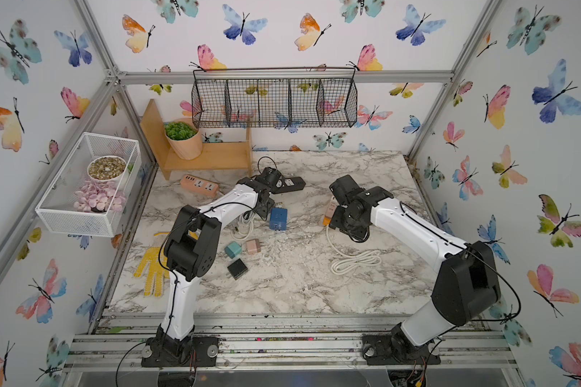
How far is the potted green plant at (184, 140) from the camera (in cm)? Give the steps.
Endpoints: (168, 140), (201, 140)
Physical size ≈ 12.3 cm
Apparent size = 201 − 168 = 33 px
Focal length ≈ 270 px
Depth = focal length × physical size ÷ apparent size = 270 × 12.3 ÷ 33 = 100.6 cm
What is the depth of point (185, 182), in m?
1.10
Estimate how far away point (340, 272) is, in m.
0.89
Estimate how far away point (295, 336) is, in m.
0.78
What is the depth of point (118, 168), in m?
0.71
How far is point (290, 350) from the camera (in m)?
0.76
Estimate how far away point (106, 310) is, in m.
0.84
